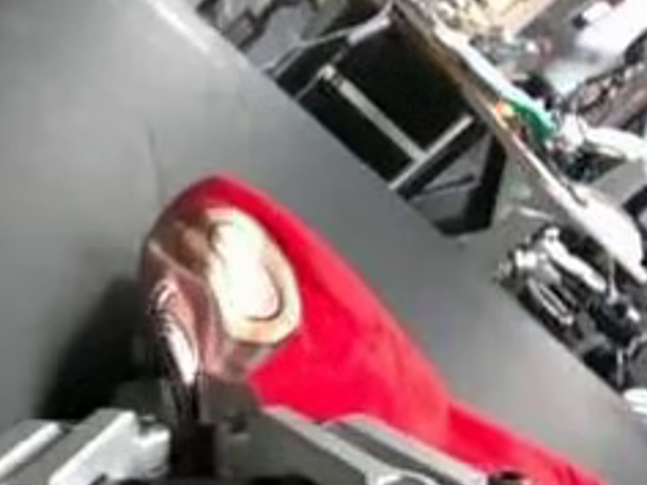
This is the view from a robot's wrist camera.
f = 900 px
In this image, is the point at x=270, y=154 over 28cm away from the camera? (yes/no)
Yes
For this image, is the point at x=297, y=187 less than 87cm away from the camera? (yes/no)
Yes
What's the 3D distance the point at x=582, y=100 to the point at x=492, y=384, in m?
2.671m
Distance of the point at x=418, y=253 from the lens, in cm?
60.3cm
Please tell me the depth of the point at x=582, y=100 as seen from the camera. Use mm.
3050mm
